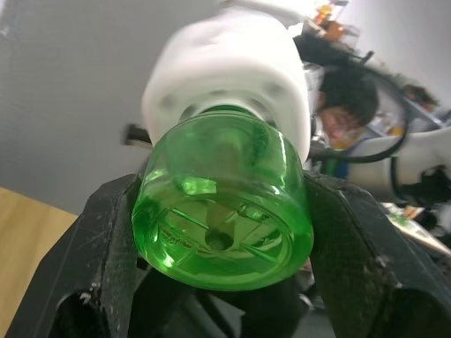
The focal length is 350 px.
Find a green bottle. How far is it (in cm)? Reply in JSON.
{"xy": [221, 220], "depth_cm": 8.3}
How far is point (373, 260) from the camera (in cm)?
6.0
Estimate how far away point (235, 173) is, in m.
0.078
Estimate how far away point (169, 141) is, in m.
0.095
